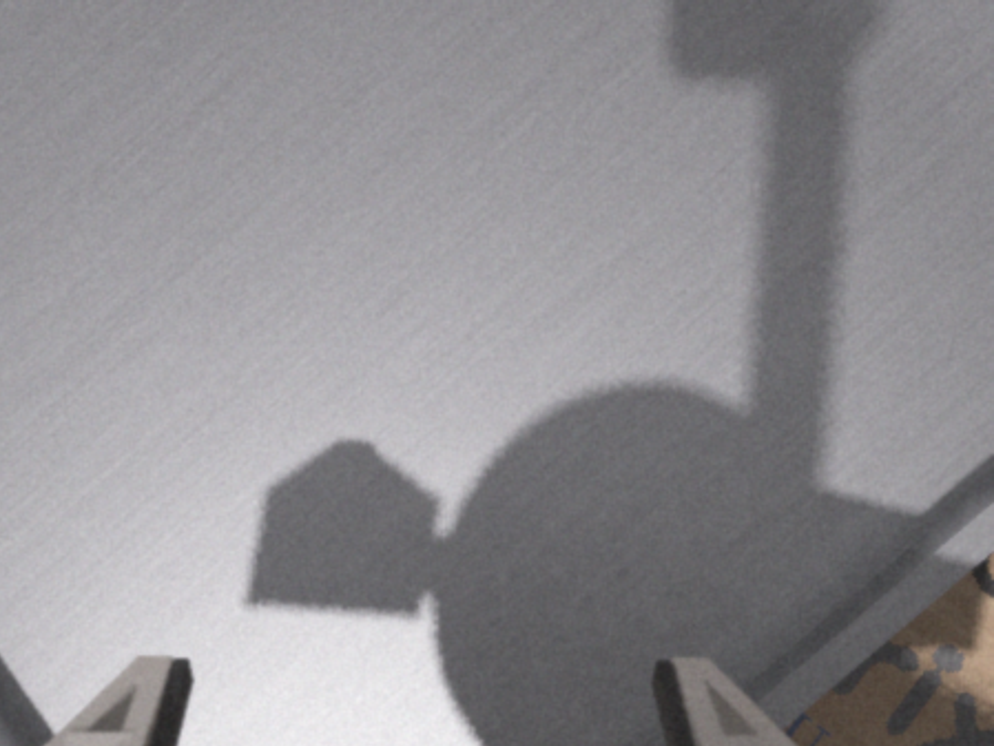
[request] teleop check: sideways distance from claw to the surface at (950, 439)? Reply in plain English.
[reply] 0.10 m to the right or so.
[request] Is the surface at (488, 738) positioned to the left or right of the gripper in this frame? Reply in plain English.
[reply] For the surface at (488, 738), it's right.
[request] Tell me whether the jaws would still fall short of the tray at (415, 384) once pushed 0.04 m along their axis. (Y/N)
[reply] Y
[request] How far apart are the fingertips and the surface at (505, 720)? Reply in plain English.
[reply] approx 0.07 m
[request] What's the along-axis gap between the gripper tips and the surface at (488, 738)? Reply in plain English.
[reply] 0.03 m in the pointing direction.
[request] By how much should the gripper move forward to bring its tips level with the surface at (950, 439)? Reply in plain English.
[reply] About 0.06 m.
